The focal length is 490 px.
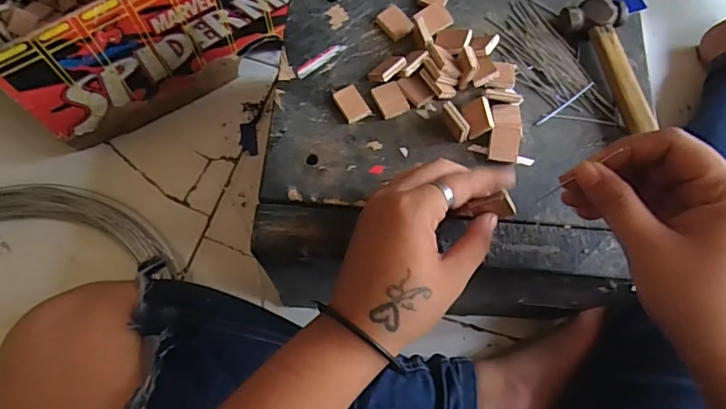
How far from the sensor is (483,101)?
0.34 m

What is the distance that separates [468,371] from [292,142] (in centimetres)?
26.2

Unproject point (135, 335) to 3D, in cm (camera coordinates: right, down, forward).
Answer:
(-15.9, 9.1, 34.6)

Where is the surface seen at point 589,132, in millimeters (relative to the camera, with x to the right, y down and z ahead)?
(162, -51, 353)

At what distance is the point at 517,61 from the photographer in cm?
37.2

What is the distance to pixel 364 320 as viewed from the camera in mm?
256

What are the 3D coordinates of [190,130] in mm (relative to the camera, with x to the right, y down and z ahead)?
(-203, -87, 582)

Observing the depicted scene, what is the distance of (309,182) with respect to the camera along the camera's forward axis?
330 mm

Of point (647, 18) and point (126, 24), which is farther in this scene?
point (647, 18)

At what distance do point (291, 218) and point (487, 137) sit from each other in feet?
0.48

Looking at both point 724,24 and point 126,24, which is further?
point 724,24

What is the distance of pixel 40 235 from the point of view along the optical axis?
0.53 metres

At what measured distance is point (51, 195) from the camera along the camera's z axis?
0.51m

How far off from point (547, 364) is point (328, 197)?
265 mm

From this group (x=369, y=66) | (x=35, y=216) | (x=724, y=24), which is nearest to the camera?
(x=369, y=66)

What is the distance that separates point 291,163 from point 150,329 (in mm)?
153

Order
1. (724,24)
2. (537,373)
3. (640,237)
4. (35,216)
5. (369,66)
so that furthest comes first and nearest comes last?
1. (724,24)
2. (35,216)
3. (537,373)
4. (369,66)
5. (640,237)

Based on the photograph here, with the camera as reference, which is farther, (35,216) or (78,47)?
(35,216)

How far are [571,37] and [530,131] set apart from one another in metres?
0.09

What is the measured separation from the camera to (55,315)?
355 millimetres

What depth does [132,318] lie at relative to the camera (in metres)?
0.35

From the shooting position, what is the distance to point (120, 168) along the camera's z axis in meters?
0.56

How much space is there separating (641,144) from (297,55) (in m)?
0.24
